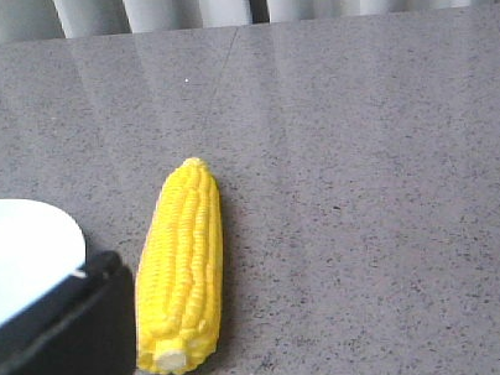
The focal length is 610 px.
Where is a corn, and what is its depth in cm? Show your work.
Location: (178, 276)
Edge pixels: (140, 265), (221, 267)
Size in pixels = √((221 − 140)² + (267 − 265)²) = 81 px
Actual size ≈ 4.6 cm
Distance from the camera = focal length × actual size / size in pixels = 610 × 4.6 / 81 = 34.6 cm
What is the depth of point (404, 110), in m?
0.552
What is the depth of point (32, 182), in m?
0.513
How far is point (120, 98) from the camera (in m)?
0.626
